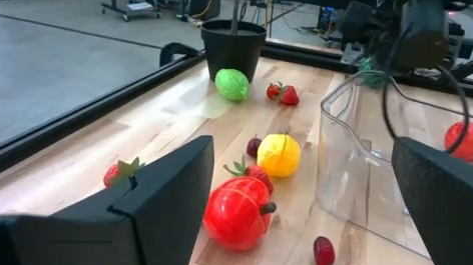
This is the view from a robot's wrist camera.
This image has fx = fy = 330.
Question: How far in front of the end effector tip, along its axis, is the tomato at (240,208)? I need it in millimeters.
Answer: 115 mm

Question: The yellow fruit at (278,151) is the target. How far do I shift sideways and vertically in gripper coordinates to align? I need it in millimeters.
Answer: left 8 mm, down 128 mm

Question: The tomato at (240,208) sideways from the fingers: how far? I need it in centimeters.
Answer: left 4 cm

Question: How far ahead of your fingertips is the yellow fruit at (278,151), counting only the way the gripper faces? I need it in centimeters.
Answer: 22 cm

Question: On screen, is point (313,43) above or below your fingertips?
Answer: above

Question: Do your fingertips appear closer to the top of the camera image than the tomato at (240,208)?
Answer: yes

